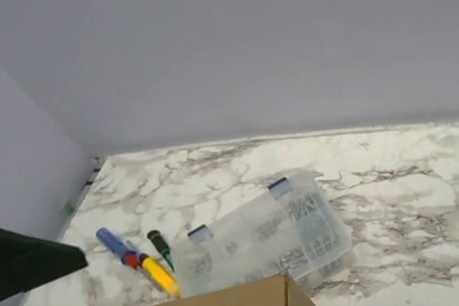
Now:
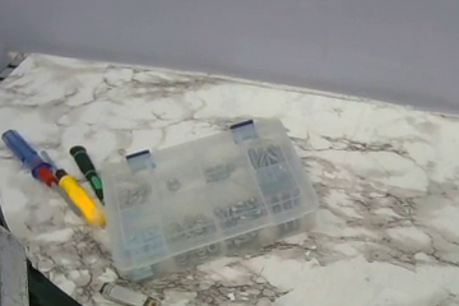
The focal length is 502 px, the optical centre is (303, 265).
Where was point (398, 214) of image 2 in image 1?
[430, 234]
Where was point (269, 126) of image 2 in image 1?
[301, 178]
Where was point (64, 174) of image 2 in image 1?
[145, 256]
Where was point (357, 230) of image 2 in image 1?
[394, 256]
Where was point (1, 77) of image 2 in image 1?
[90, 181]
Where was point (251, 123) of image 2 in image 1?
[285, 179]
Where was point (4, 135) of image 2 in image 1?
[97, 234]
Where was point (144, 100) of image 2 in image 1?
[200, 175]
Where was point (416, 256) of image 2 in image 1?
[451, 271]
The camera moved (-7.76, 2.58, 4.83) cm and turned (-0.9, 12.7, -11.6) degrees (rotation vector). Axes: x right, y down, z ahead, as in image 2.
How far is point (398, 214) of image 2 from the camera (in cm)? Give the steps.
Same point in image 1: (430, 234)
Lens distortion: small
Corrected for the turn = (430, 234) rotated by (0.9, -12.7, 11.6) degrees = (321, 242)
Disparity in x = 321 − 398 = -77 px
Pixels from centre = 321 − 303 = 18 px
Depth = (focal length × move right − pixels from centre × move ahead) / disparity = (502 × (-7.76) − 18 × 4.83) / (-77) = (-3895.52 − 86.94) / (-77) = -3982.46 / (-77) = 51.7 cm
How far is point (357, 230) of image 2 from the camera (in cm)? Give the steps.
Same point in image 1: (394, 256)
Lens distortion: small
Corrected for the turn = (394, 256) rotated by (0.9, -12.7, 11.6) degrees = (283, 255)
Disparity in x = 283 − 357 = -74 px
Pixels from centre = 283 − 303 = -20 px
Depth = (focal length × move right − pixels from centre × move ahead) / disparity = (502 × (-7.76) − (-20) × 4.83) / (-74) = (-3895.52 − (-96.6)) / (-74) = -3798.92 / (-74) = 51.3 cm
